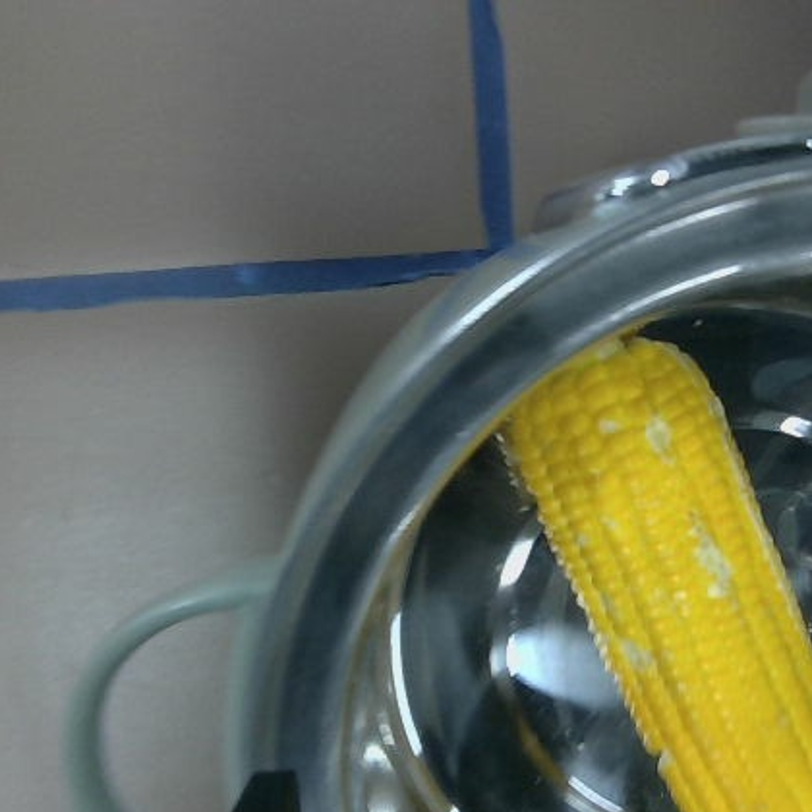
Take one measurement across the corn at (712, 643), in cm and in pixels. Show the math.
Physical size ≈ 5.0 cm
Edges: (620, 685), (795, 606)
Size in the image = √((795 - 620)² + (685 - 606)²) = 192 px
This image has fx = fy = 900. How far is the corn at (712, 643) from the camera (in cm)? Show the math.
Distance = focal length · physical size / size in the image = 900 · 5.0 / 192 = 23.4 cm
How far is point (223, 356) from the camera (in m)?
0.306
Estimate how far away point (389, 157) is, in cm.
29.8
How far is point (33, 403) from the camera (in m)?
0.305
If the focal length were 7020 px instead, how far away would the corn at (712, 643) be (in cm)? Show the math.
Distance = focal length · physical size / size in the image = 7020 · 5.0 / 192 = 182.8 cm
